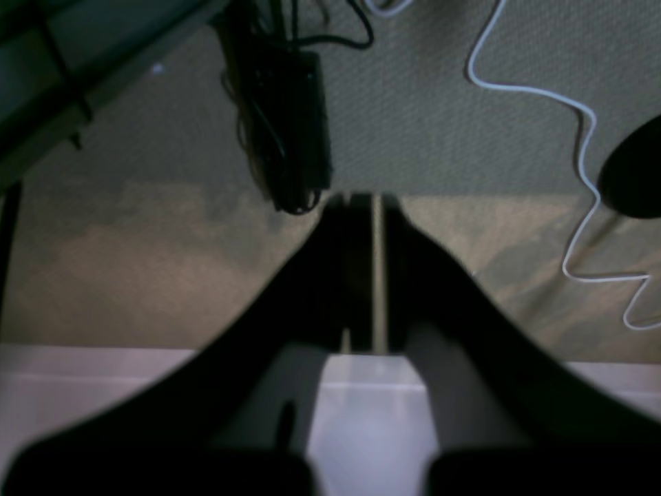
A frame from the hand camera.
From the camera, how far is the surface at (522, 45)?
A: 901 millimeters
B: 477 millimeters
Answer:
B
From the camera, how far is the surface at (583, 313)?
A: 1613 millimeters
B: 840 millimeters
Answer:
B
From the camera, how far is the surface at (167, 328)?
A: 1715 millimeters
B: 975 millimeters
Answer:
B
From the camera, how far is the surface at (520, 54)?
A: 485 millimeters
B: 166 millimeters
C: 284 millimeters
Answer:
A
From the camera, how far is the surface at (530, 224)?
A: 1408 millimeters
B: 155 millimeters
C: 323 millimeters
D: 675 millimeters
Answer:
D
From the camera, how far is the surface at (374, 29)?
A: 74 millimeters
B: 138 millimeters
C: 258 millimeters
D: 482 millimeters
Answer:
D
